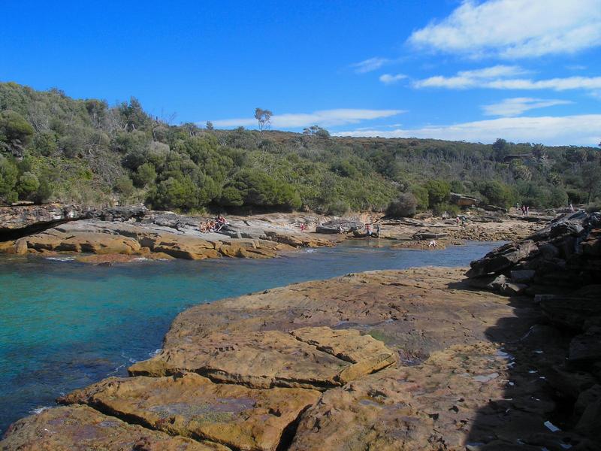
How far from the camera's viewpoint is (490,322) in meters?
8.51

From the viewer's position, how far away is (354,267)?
2023 cm

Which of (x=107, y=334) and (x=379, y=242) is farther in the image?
(x=379, y=242)

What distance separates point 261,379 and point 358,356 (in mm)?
1432

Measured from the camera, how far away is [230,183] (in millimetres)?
38438

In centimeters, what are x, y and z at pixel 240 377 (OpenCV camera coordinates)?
(-76, 193, 578)

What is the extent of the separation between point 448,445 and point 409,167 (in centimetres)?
6352

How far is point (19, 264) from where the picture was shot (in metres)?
18.6

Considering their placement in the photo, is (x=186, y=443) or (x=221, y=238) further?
(x=221, y=238)

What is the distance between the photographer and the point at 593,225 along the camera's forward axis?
976 cm

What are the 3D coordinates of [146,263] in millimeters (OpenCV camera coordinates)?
(-6703, 1647, 19734)

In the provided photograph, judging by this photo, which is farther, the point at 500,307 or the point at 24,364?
the point at 500,307

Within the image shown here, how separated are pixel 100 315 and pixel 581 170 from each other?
68.8 meters

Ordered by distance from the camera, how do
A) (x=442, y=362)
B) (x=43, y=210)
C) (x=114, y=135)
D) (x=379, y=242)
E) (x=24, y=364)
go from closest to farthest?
(x=442, y=362)
(x=24, y=364)
(x=43, y=210)
(x=379, y=242)
(x=114, y=135)

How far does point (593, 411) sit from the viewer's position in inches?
158

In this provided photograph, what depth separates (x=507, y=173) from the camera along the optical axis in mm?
70188

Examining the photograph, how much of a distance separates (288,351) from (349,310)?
331 centimetres

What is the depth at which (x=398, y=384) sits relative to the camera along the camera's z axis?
5.59 m

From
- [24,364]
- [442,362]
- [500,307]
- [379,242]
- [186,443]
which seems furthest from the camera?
[379,242]

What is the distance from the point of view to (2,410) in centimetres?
633

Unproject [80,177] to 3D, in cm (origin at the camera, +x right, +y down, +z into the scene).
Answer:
(-1565, -340, 3238)

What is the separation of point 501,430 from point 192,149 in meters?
39.6

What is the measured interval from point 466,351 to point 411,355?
86 cm
